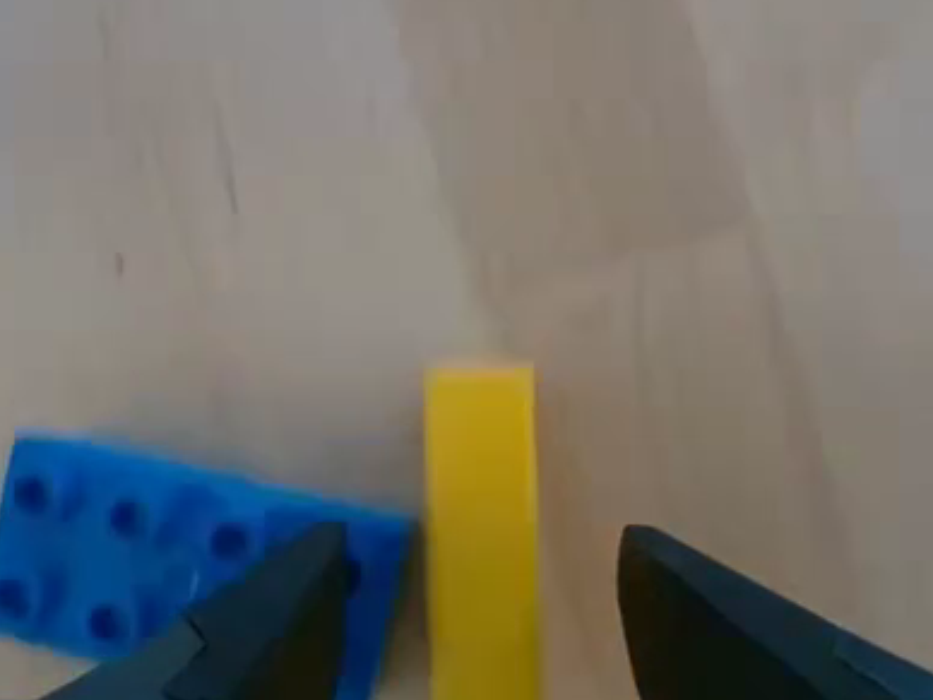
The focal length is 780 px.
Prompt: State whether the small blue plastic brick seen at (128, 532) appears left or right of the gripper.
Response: left

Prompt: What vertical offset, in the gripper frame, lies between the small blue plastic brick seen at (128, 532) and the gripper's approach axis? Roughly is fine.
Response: up 2 millimeters

